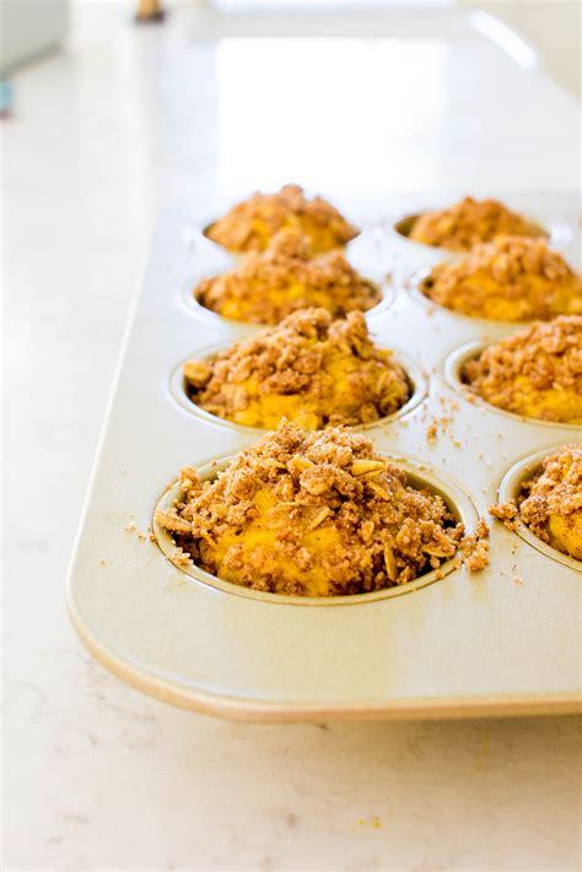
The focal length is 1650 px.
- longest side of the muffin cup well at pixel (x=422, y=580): 0.069m
